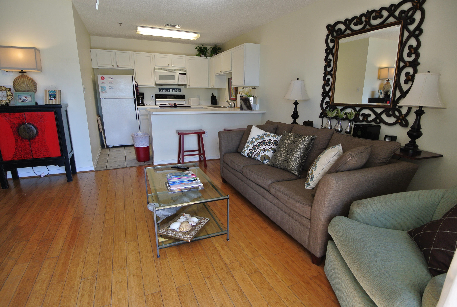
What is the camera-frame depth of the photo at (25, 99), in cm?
289.6
